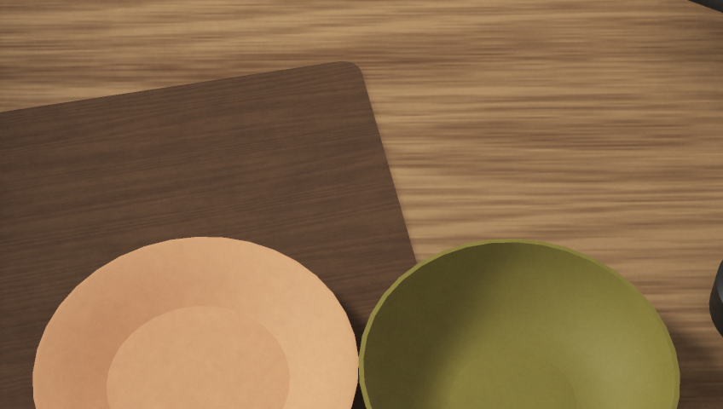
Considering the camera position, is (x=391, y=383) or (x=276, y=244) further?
(x=276, y=244)

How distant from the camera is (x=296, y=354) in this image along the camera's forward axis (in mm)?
1028

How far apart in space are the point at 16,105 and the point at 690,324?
1.644ft

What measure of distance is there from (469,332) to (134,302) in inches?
8.57

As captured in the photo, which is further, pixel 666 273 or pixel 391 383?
pixel 666 273

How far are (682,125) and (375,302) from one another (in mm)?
271

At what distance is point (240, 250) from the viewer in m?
1.062

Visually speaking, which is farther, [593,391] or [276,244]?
[276,244]

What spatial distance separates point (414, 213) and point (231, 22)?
8.97 inches

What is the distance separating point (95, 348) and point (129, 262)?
6.4 cm

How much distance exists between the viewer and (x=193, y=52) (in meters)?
1.204

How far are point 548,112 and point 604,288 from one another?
0.616ft

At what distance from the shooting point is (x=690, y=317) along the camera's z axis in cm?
105.7

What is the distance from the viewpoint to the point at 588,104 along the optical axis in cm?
117.3

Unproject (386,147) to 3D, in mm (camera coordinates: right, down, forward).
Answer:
(18, -40, 1146)

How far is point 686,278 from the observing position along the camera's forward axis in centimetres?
107.6

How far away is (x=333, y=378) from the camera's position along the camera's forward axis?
1005 millimetres

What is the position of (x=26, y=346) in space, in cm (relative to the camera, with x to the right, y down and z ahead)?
(-21.5, 9.1, 103.8)

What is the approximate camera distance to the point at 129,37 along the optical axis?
3.979ft

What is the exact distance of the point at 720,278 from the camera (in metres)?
1.036

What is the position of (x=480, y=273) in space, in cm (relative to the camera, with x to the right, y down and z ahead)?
(7.7, 4.4, 104.0)
